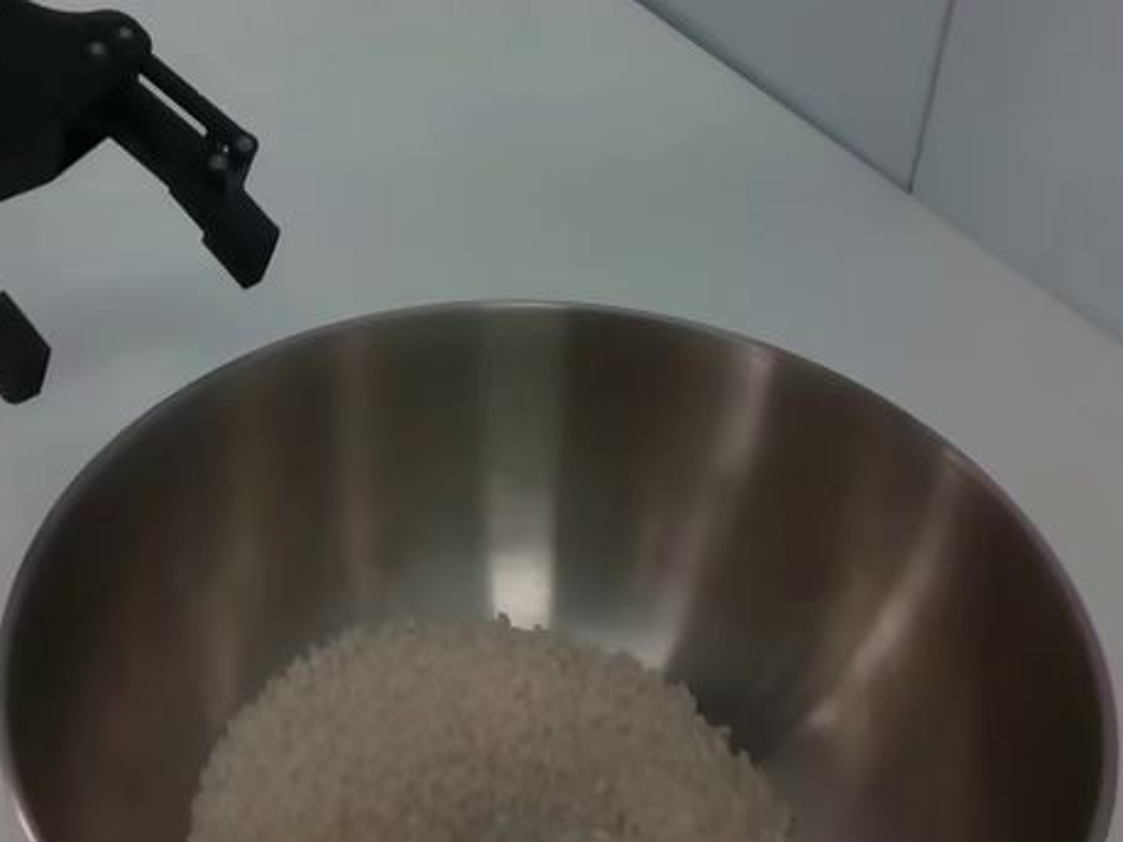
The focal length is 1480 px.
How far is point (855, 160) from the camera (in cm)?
66.9
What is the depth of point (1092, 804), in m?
0.269
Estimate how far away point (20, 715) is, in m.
0.284
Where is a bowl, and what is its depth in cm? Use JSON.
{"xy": [664, 490], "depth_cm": 39.2}
